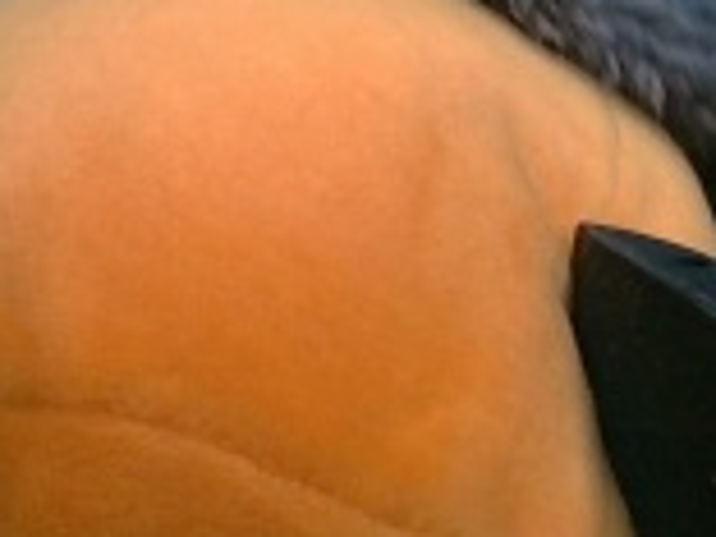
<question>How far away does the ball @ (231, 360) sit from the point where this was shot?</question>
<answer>The camera is 8.3 cm from the ball @ (231, 360).</answer>
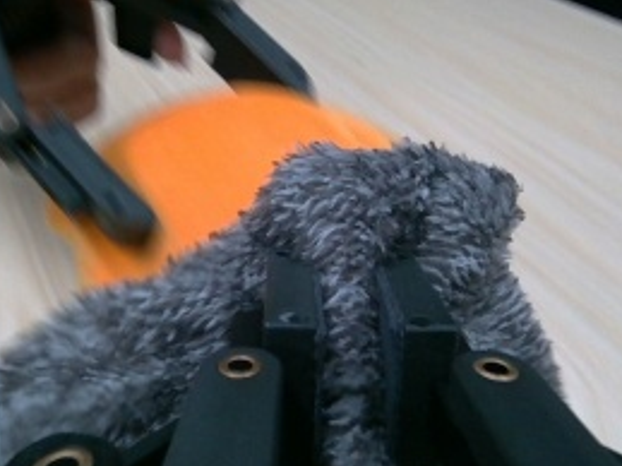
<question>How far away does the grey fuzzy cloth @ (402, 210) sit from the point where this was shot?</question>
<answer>The camera is 8.6 cm from the grey fuzzy cloth @ (402, 210).</answer>
